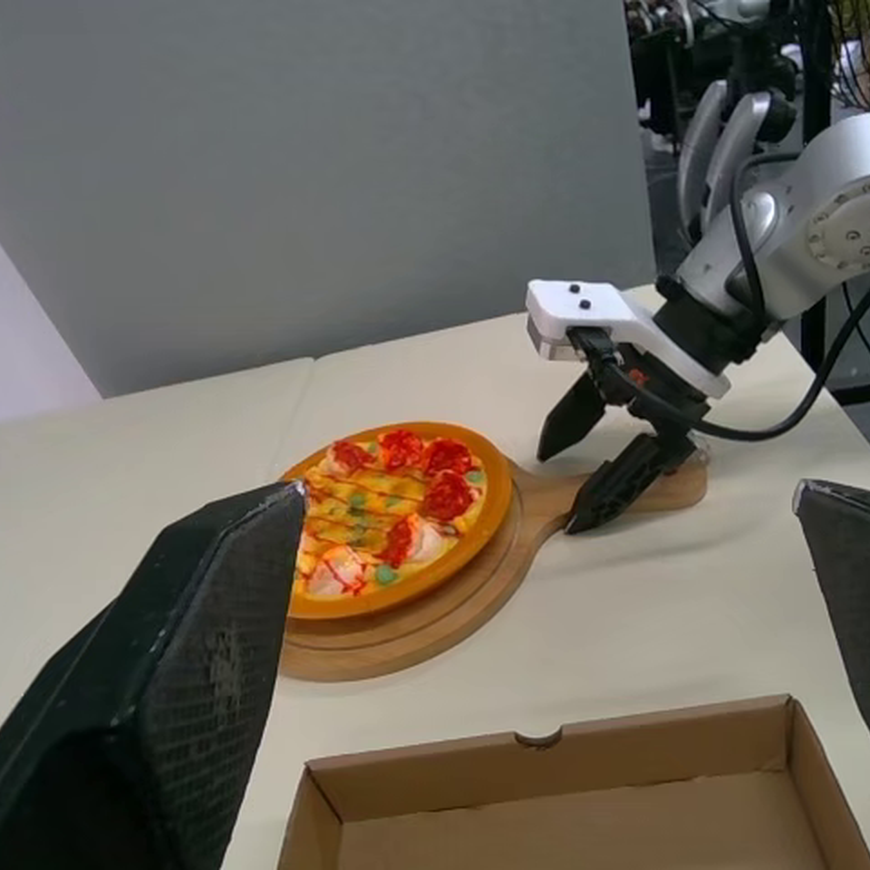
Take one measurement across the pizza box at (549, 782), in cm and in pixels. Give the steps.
True span ≈ 19.8 cm
Edge pixels: (301, 782), (836, 782)
Span in pixels = 836 - 301 = 535 px
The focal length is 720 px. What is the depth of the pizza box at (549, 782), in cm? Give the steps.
Depth = focal length × true span / span in pixels = 720 × 19.8 / 535 = 26.6 cm
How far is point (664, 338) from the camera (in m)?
0.356
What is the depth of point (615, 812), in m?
0.275
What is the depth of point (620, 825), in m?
0.271
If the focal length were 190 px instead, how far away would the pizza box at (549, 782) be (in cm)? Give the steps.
Depth = focal length × true span / span in pixels = 190 × 19.8 / 535 = 7.0 cm
